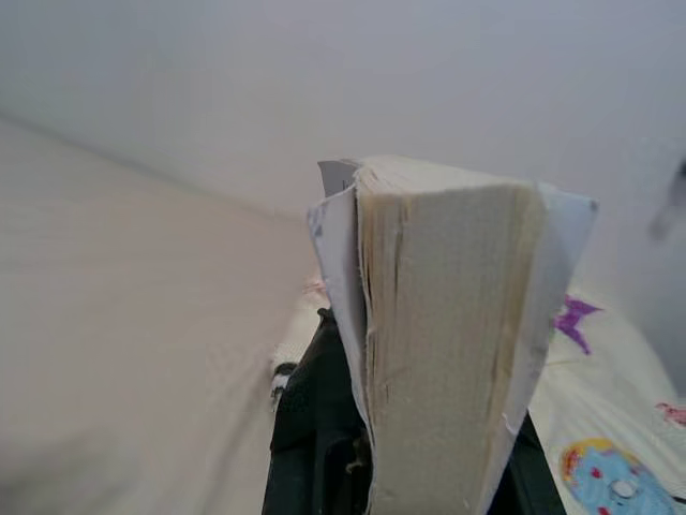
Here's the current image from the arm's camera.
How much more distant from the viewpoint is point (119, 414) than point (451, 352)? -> 399 millimeters
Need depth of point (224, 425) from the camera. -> 481 millimeters
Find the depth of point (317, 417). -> 68 millimeters
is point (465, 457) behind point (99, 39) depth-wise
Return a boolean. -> false
